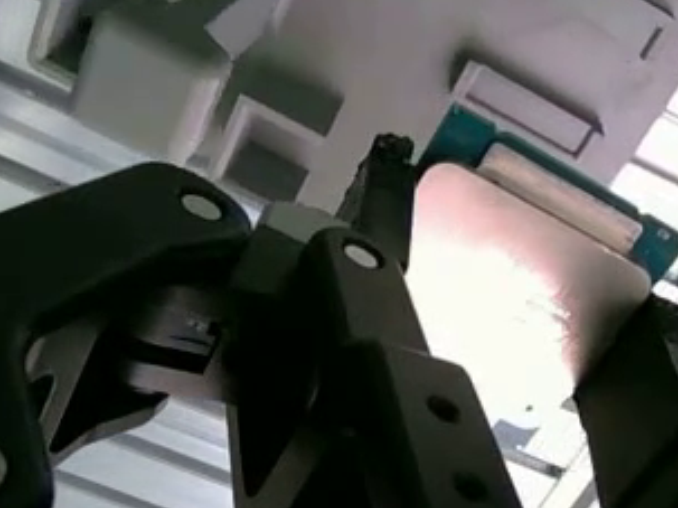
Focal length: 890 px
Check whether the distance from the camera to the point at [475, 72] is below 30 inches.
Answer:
yes
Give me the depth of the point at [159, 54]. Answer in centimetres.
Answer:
20.5 centimetres from the camera.
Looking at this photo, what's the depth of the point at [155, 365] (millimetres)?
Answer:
Around 106 millimetres.
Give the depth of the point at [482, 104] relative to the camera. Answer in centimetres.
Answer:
32.8 centimetres, roughly.
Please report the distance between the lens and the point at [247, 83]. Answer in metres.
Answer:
Somewhere near 0.352 metres.
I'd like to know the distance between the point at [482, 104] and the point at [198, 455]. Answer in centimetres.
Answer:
Straight line: 23.4 centimetres.
